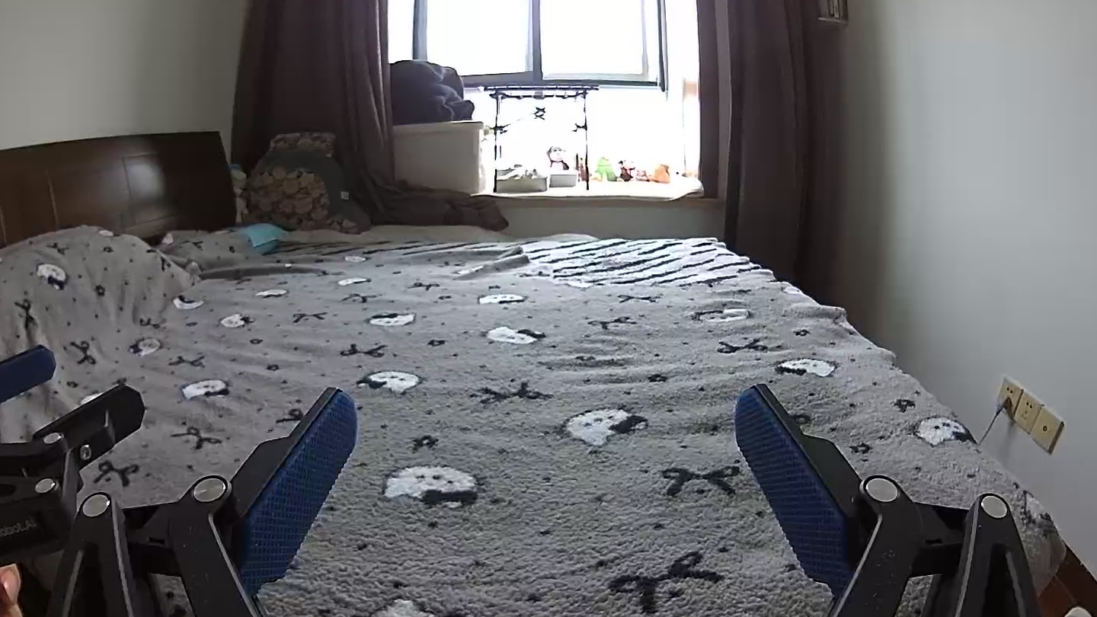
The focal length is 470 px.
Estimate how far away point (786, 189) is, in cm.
168.0
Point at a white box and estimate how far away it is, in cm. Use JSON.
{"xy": [434, 155], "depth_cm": 191.4}
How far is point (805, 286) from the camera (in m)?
1.794
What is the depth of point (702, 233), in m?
1.880
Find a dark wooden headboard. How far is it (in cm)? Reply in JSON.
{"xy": [142, 186], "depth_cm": 117.5}
